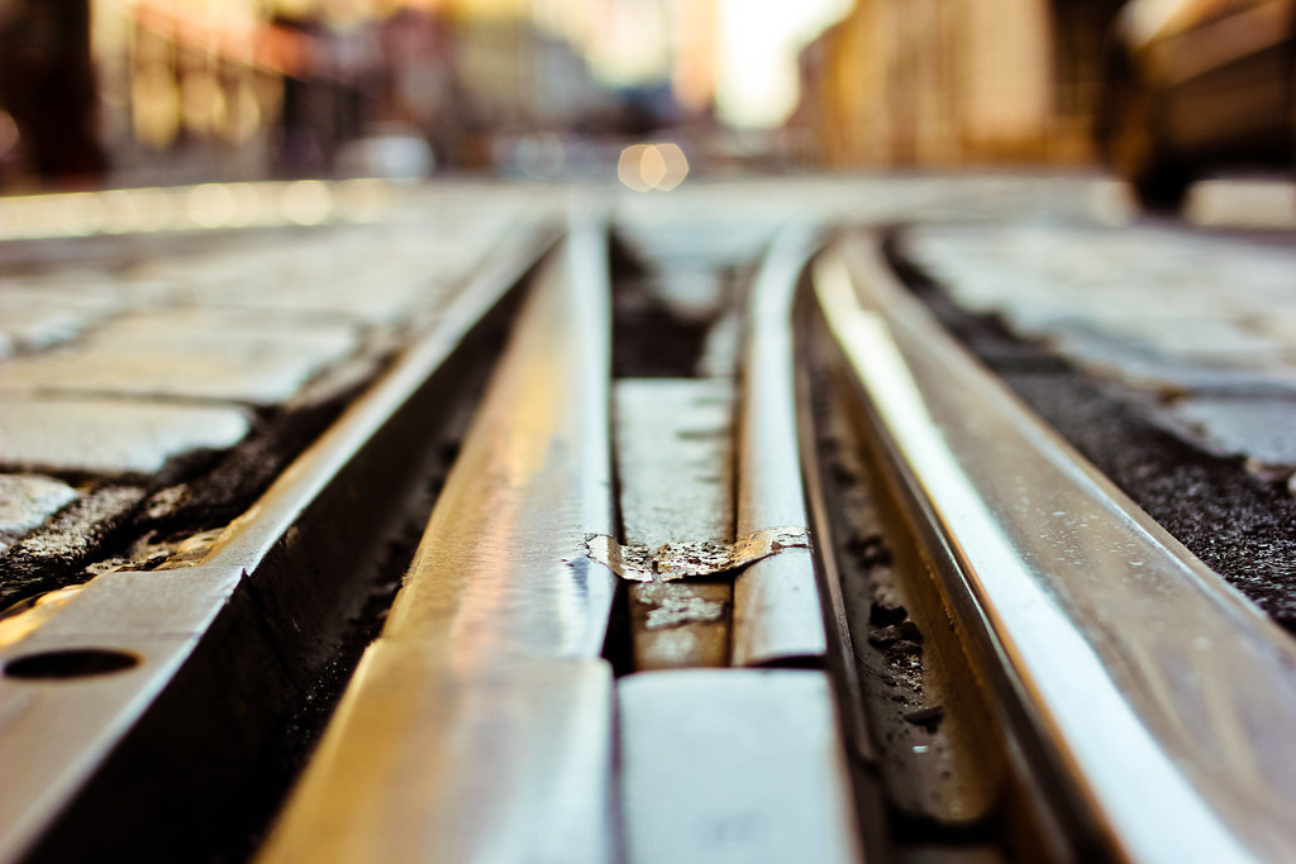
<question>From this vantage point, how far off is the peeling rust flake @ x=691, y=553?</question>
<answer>Approx. 782 mm.</answer>
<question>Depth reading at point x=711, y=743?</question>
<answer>Approx. 585 mm.</answer>
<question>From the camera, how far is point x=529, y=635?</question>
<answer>Approx. 648 mm.</answer>
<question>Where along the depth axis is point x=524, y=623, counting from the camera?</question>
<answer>Approx. 659 mm.</answer>
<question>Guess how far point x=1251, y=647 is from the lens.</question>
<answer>Approx. 635 mm.</answer>
